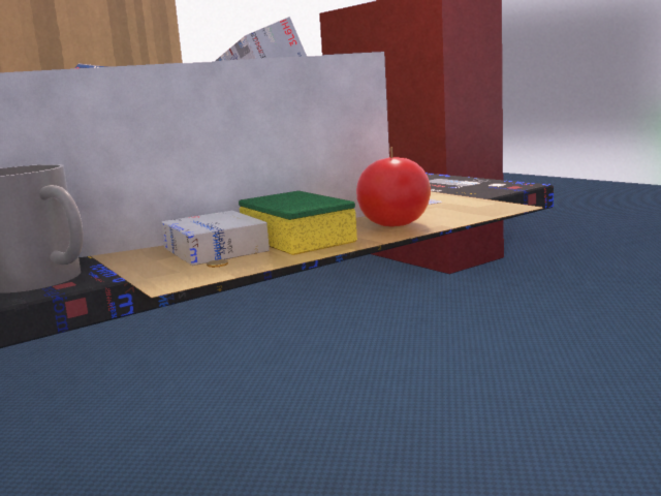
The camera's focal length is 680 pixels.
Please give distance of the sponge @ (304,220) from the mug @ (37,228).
about 8.4 inches

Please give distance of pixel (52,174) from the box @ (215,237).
about 5.4 inches

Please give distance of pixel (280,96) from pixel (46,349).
about 85.4 inches

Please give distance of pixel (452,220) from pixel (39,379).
about 77.5 inches

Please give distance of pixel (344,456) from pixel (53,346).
about 55.3 inches

